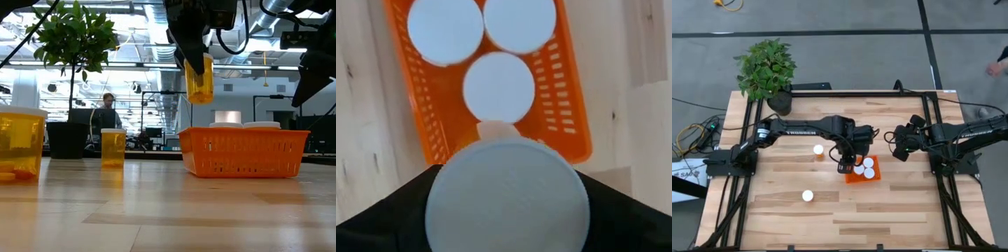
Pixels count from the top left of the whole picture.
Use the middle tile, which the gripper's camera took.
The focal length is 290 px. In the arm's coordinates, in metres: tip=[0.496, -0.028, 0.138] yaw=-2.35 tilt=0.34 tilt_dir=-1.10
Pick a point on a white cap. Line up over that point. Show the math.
White cap: pixel (507, 211)
Spot straight below the gripper: (502, 178)
Error right in the picture ≈ -0.004 m
Error up in the picture ≈ -0.003 m
Picture right, in the arm's axes = (cos(yaw), sin(yaw)) = (cos(-2.35), sin(-2.35)) = (-0.703, -0.711)
Picture up, in the arm's axes = (-sin(yaw), cos(yaw)) = (0.711, -0.703)
Move = error right × picture right + error up × picture up = -0.004 × (-0.703, -0.711) + (-0.003) × (0.711, -0.703) = (0.001, 0.005) m
New position = tip + move = (0.496, -0.028) + (0.001, 0.005) = (0.497, -0.023) m
Length of the move = √(0.001² + 0.005²) = 0.005 m
Already lined up (within 0.02 m)? 0.005 < 0.02, so yes
